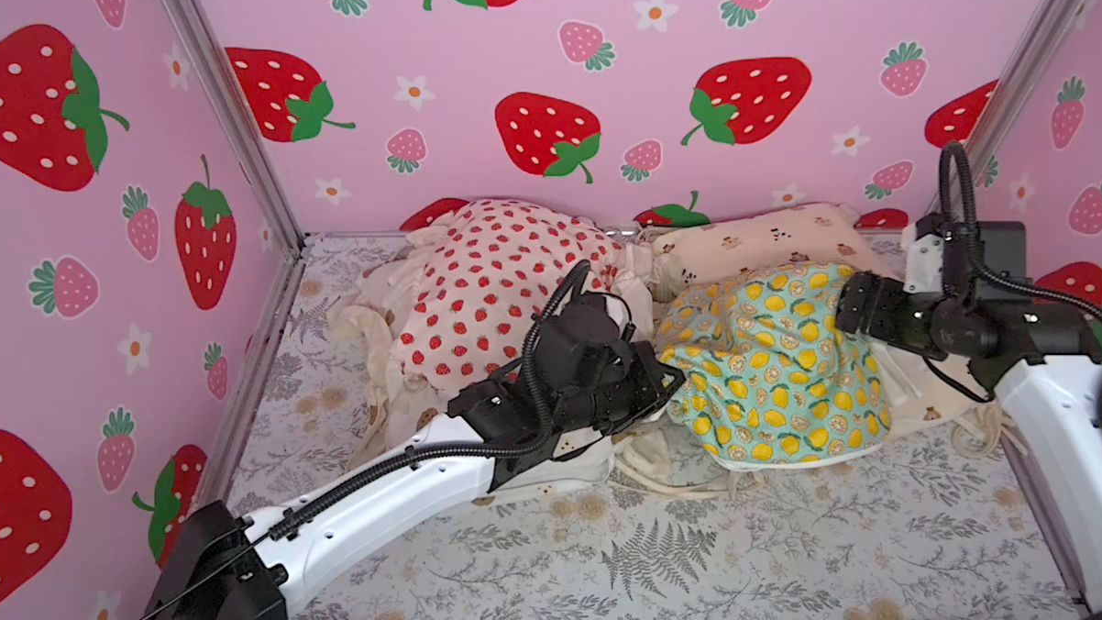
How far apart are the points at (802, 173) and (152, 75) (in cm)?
102.7
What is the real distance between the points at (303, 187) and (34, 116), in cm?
50.3
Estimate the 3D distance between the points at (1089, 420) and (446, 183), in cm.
97.9
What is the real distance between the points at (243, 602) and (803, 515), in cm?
72.1
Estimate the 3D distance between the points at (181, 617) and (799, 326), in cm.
64.0
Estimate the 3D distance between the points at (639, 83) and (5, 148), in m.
0.79
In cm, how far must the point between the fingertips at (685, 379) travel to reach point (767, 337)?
10.6
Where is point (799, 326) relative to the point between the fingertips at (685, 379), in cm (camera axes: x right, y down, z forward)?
13.5, -5.8, 1.9
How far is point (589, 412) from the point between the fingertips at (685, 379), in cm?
16.1
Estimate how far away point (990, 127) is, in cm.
106.8
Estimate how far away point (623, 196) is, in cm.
122.3
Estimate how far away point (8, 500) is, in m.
0.64
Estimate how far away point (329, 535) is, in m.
0.45
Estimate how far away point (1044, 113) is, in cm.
98.2
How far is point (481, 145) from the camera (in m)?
1.15
